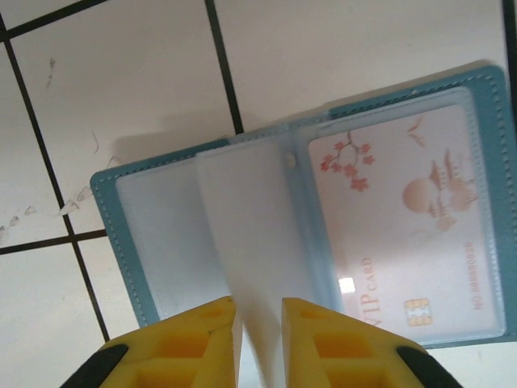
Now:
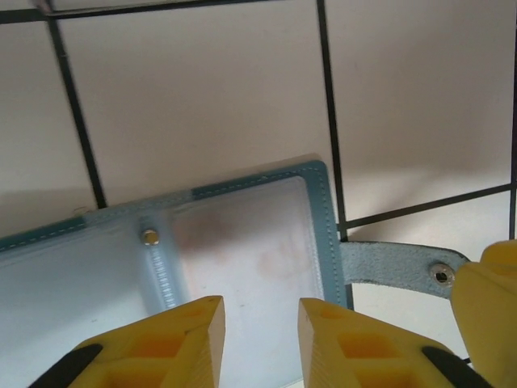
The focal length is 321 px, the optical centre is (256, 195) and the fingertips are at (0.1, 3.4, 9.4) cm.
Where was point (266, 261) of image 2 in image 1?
[416, 191]
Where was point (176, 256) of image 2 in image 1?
[312, 183]
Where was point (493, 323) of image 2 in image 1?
out of view
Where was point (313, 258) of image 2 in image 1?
[481, 190]
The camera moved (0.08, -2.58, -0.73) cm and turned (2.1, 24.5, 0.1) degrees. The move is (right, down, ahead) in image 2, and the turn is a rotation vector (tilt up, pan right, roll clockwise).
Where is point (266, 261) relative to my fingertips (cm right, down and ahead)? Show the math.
Same point in image 1: (416, 191)
Lens distortion: small
Without the rotation = (416, 191) rotated by (-2.1, -24.5, -0.1) degrees = (267, 203)
Disparity in y = 203 - 261 = -58 px
Pixels from centre = 203 - 195 = 8 px
Depth = (focal length × move down - pixels from centre × move ahead) / disparity = (321 × (-2.58) - 8 × (-0.73)) / (-58) = (-828.18 - (-5.84)) / (-58) = -822.34 / (-58) = 14.2 cm
Right of the camera = (x - centre x) × depth / focal length = (266 - 256) × 14.2 / 321 = 0.4 cm
Down from the camera = (y - centre y) × depth / focal length = (261 - 195) × 14.2 / 321 = 2.9 cm
From the fingertips = (right, down, depth) - fingertips = (0.4, 2.9, 14.2) - (0.1, 3.4, 9.4) = (0.3, -0.5, 4.8) cm
Would closing now pinch that exact spot? no
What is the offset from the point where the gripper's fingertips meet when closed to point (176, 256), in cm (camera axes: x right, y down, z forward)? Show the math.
Same point in image 1: (312, 183)
Lens distortion: small
Without the rotation = (312, 183) rotated by (-2.1, -24.5, -0.1) degrees = (172, 195)
Disparity in y = 195 - 256 = -61 px
Pixels from centre = 195 - 195 = 0 px
Depth = (focal length × move down - pixels from centre × move ahead) / disparity = (321 × (-2.58) - 0 × (-0.73)) / (-61) = (-828.18 - 0) / (-61) = -828.18 / (-61) = 13.6 cm
Right of the camera = (x - centre x) × depth / focal length = (176 - 256) × 13.6 / 321 = -3.4 cm
Down from the camera = (y - centre y) × depth / focal length = (256 - 195) × 13.6 / 321 = 2.6 cm
From the fingertips = (right, down, depth) - fingertips = (-3.4, 2.6, 13.6) - (0.1, 3.4, 9.4) = (-3.5, -0.8, 4.2) cm
Would closing now pinch that exact spot? no
